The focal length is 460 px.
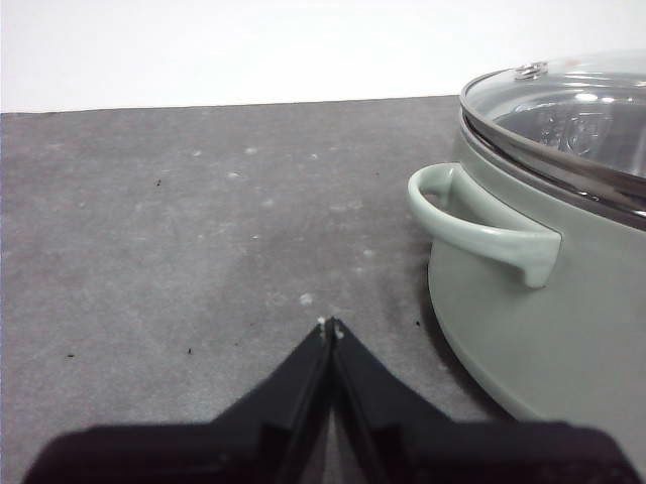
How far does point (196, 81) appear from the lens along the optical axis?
700 millimetres

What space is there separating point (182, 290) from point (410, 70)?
21.79 inches

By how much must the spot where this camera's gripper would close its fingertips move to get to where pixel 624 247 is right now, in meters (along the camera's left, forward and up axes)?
(-0.098, 0.021, 0.025)

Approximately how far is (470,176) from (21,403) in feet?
0.879

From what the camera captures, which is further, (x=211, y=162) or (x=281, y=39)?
(x=281, y=39)

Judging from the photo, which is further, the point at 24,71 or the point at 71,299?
the point at 24,71

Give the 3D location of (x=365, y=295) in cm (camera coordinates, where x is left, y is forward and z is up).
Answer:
(-2.5, 32.8, -3.8)

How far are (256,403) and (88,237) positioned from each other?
37.2cm

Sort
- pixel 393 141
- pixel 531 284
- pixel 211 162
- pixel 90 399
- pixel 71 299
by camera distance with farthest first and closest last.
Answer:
pixel 393 141, pixel 211 162, pixel 71 299, pixel 90 399, pixel 531 284

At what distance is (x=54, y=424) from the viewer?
0.243m

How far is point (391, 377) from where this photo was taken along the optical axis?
0.096m

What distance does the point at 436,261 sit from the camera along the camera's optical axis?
267 millimetres

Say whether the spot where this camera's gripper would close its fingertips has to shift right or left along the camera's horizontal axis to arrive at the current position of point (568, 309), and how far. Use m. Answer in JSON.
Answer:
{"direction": "right", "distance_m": 0.091}

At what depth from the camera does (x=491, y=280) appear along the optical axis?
0.205 m

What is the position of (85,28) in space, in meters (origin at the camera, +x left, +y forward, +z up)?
(0.344, 0.645, 0.301)

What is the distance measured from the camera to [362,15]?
679mm

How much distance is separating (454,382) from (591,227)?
0.442 feet

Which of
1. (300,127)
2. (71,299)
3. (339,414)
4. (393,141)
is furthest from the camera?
(300,127)

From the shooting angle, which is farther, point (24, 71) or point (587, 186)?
point (24, 71)

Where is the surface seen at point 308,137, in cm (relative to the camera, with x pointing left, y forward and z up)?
(2.9, 59.7, 13.7)

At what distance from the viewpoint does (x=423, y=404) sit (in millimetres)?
85

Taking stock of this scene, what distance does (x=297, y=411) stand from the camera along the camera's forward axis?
0.268 ft

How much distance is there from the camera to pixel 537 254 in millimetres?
171

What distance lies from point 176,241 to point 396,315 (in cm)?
20.1

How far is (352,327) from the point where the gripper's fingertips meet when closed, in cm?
17.1

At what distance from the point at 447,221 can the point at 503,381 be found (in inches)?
3.58

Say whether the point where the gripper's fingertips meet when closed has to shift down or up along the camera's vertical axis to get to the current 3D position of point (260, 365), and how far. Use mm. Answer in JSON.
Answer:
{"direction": "down", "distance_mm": 47}
